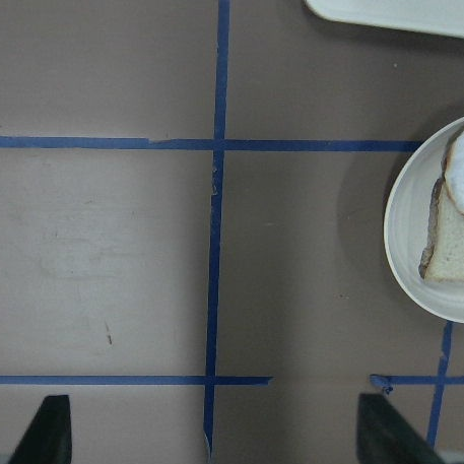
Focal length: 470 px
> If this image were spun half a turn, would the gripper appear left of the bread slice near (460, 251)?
no
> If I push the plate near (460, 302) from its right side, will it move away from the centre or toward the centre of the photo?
toward the centre
